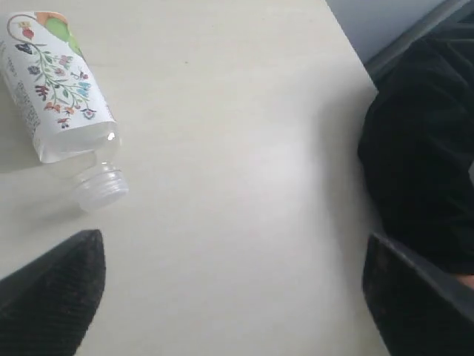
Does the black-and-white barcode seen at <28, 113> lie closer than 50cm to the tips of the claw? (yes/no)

yes

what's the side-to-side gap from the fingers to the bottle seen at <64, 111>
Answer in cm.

It's 13cm left.

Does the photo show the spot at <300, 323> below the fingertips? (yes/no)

Yes.

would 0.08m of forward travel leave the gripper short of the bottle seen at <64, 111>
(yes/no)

yes

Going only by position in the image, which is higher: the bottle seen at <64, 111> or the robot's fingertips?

In the image, the bottle seen at <64, 111> appears higher than the robot's fingertips.

